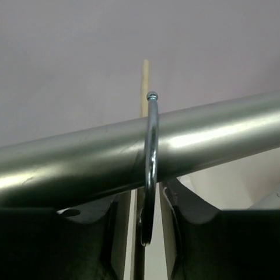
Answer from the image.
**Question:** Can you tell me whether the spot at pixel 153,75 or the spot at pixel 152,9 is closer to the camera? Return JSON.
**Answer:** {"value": "spot at pixel 152,9"}

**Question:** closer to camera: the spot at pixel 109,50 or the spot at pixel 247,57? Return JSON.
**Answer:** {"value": "spot at pixel 109,50"}

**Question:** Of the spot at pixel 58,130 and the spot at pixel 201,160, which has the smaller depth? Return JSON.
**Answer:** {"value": "spot at pixel 201,160"}

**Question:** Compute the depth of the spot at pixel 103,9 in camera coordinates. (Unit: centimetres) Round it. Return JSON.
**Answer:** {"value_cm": 34}

